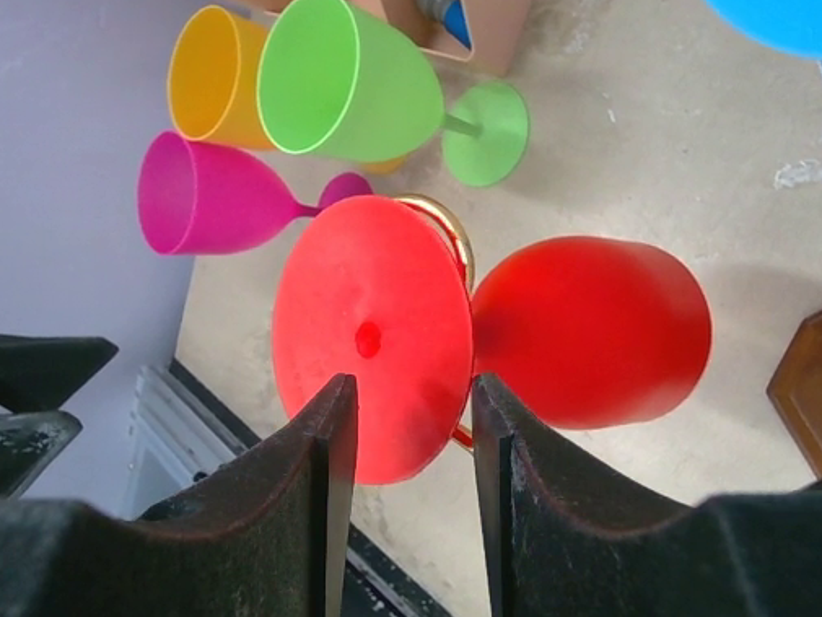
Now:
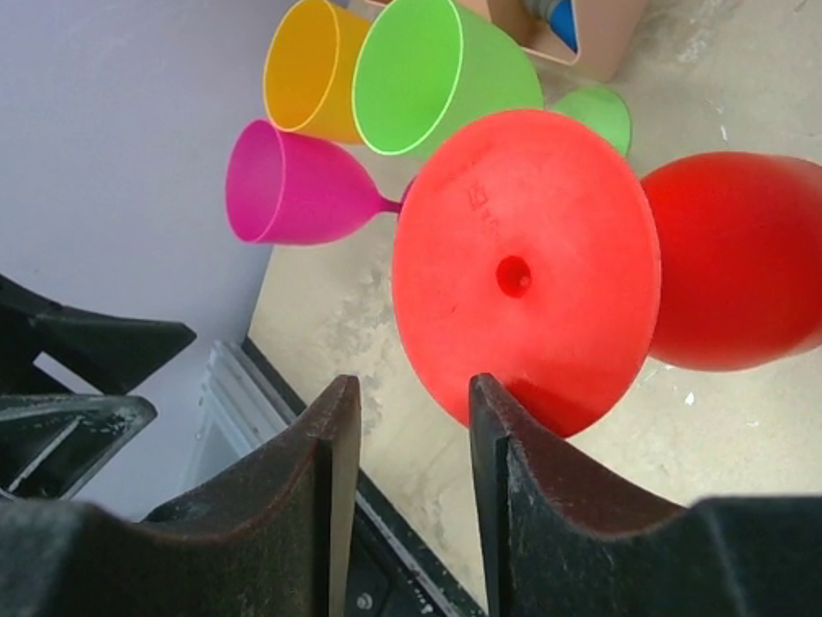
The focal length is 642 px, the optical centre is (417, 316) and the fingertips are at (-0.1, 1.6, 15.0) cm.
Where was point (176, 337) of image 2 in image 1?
[98, 352]
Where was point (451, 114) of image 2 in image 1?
[354, 111]
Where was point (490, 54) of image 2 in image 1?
[389, 54]
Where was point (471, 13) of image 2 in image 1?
[368, 16]
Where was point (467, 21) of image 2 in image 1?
[363, 23]
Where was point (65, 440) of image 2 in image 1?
out of view
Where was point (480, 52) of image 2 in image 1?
[378, 53]
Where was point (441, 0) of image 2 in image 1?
[336, 3]
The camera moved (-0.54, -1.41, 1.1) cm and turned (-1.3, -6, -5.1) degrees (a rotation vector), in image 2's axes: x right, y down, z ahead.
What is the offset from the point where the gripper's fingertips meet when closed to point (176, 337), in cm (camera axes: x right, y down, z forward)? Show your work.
In image 1: (98, 352)
Lens distortion: small
With the camera's turn undone = (98, 352) rotated by (1.3, 6, 5.1) degrees = (177, 312)
Shift in y = 312 − 337 = -25 px
Pixels from centre = 312 − 316 = -4 px
Depth = (focal length × move down − pixels from centre × move ahead) / shift = (642 × (-1.41) − (-4) × 1.1) / (-25) = (-905.22 − (-4.4)) / (-25) = -900.82 / (-25) = 36.0 cm
Right of the camera = (x − centre x) × depth / focal length = (176 − 417) × 36.0 / 642 = -13.5 cm
Down from the camera = (y − centre y) × depth / focal length = (337 − 316) × 36.0 / 642 = 1.2 cm
Offset = (right, down, depth) − fingertips = (-13.5, 1.2, 36.0) − (-0.1, 1.6, 15.0) = (-13.4, -0.4, 21.0) cm
If I closed now, would that point be between the fingertips? no
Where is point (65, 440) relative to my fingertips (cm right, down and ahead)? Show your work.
In image 1: out of view, so can't triangulate
Depth ≈ 30.5 cm
Right of the camera ≈ -16.9 cm
Down from the camera ≈ 6.0 cm
Offset = (right, down, depth) − fingertips = (-16.9, 6.0, 30.5) − (-0.1, 1.6, 15.0) = (-16.8, 4.4, 15.5) cm
If I closed now, would that point be between the fingertips? no
